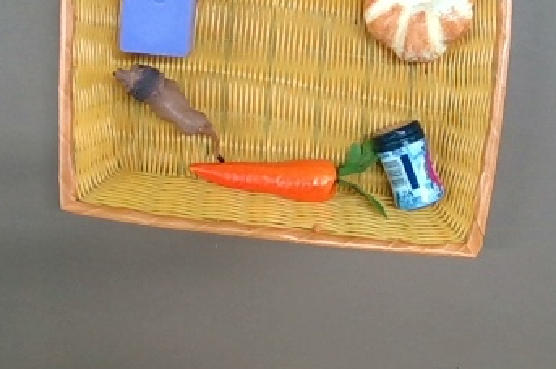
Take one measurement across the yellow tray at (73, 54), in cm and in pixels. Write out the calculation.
True size ≈ 39.7 cm
Opposite edges: (60, 53), (505, 101)
Apparent size = √((505 - 60)² + (101 - 53)²) = 448 px
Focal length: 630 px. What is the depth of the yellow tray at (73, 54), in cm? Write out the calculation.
Distance = focal length · true size / apparent size = 630 · 39.7 / 448 = 55.8 cm
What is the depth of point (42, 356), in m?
0.66
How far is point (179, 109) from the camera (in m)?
0.57
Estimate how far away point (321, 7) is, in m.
0.61
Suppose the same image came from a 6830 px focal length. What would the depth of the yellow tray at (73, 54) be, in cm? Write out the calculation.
Distance = focal length · true size / apparent size = 6830 · 39.7 / 448 = 605.2 cm
